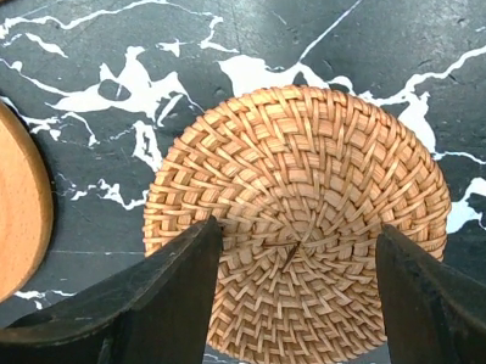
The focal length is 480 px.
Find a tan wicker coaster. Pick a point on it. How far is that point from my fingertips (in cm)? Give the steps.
Where the fingertips would meet: pixel (294, 235), depth ≈ 14.9 cm
Tan wicker coaster: pixel (299, 185), depth ≈ 14.5 cm
Ahead = object depth − fingertip depth = 14.5 − 14.9 = -0.4 cm
Right of the fingertips ≈ 0.1 cm
Down from the fingertips ≈ -1.6 cm
Distance = √(ahead² + right² + down²) = √((-0.4)² + 0.1² + (-1.6)²) = 1.7 cm
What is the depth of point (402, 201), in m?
0.147
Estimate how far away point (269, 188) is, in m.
0.146
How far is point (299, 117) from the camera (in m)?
0.140
